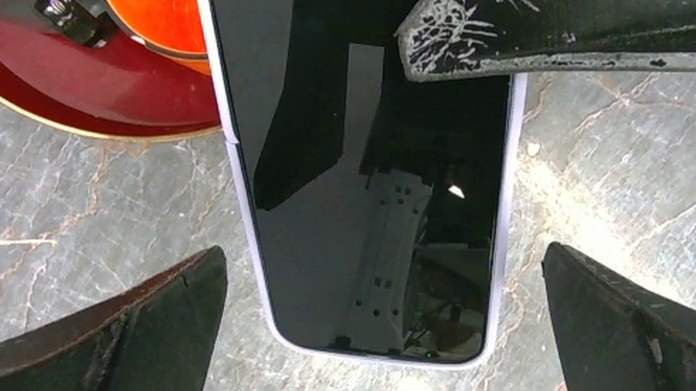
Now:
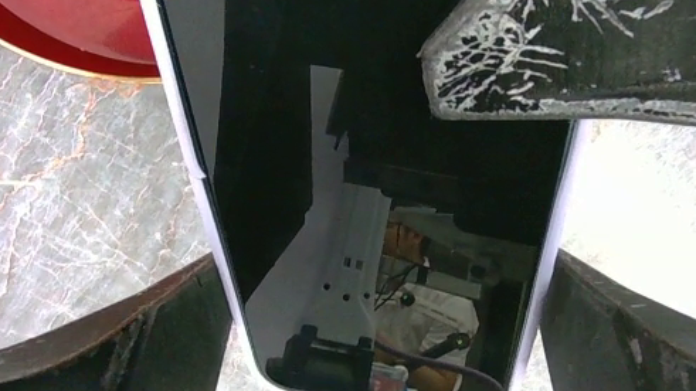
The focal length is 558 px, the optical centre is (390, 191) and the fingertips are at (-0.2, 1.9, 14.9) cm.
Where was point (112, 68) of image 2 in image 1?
[123, 130]
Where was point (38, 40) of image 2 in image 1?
[56, 108]
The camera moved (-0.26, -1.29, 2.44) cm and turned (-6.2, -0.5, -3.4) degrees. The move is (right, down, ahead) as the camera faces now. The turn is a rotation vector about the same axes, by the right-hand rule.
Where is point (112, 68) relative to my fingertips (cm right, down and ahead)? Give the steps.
In image 1: (123, 130)
Lens distortion: small
Corrected for the turn = (123, 130) rotated by (6.2, 0.5, 3.4) degrees = (130, 52)
Shift in x = 130 - 112 = 18 px
Pixels from centre = 130 - 390 = -260 px
Depth = (focal length · move right - pixels from centre · move ahead) / shift = (558 · (-0.26) - (-260) · 2.44) / 18 = (-145.08 - (-634.4)) / 18 = 489.32 / 18 = 27.2 cm
Right of the camera = (x - centre x) · depth / focal length = (112 - 390) · 27.2 / 558 = -13.6 cm
Down from the camera = (y - centre y) · depth / focal length = (68 - 191) · 27.2 / 558 = -6.0 cm
Offset = (right, down, depth) - fingertips = (-13.6, -6.0, 27.2) - (-0.2, 1.9, 14.9) = (-13.4, -7.9, 12.3) cm
Between the fingers? no
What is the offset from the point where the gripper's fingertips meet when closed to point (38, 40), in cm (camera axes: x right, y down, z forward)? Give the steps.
In image 1: (56, 108)
Lens distortion: small
Corrected for the turn = (56, 108) rotated by (6.2, 0.5, 3.4) degrees = (62, 26)
Shift in x = 62 - 38 = 24 px
Pixels from centre = 62 - 390 = -328 px
Depth = (focal length · move right - pixels from centre · move ahead) / shift = (558 · (-0.26) - (-328) · 2.44) / 24 = (-145.08 - (-800.32)) / 24 = 655.24 / 24 = 27.3 cm
Right of the camera ≈ -17.5 cm
Down from the camera ≈ -7.5 cm
Offset = (right, down, depth) - fingertips = (-17.5, -7.5, 27.3) - (-0.2, 1.9, 14.9) = (-17.3, -9.4, 12.4) cm
Between the fingers? no
